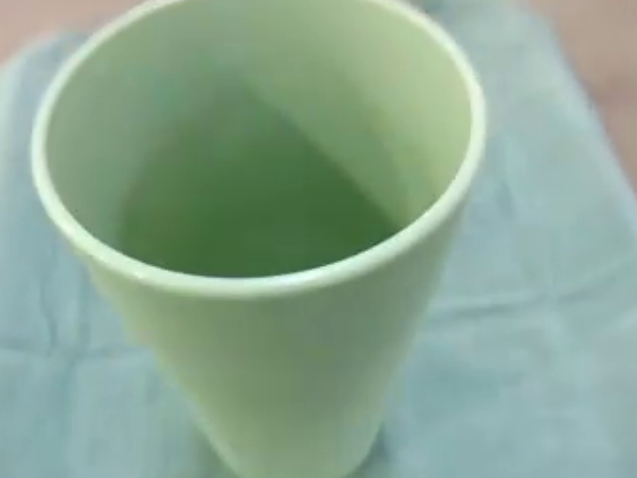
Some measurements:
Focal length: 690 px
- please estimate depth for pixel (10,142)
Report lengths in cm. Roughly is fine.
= 33
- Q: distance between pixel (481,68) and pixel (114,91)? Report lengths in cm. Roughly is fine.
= 26
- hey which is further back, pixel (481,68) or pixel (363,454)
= pixel (481,68)
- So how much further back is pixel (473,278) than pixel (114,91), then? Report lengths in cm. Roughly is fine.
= 15
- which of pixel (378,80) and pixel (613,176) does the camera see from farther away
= pixel (613,176)
